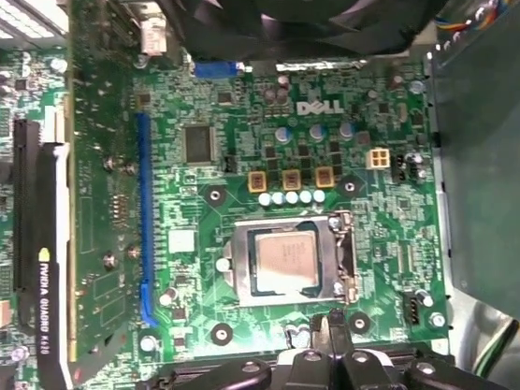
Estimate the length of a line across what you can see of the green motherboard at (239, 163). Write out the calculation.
True span ≈ 18.0 cm
Edges: (70, 185), (431, 140)
Apparent span = √((431 - 70)² + (185 - 140)²) = 364 px
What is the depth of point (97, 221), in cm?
14.7
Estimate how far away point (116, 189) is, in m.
0.17
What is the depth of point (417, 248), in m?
0.21
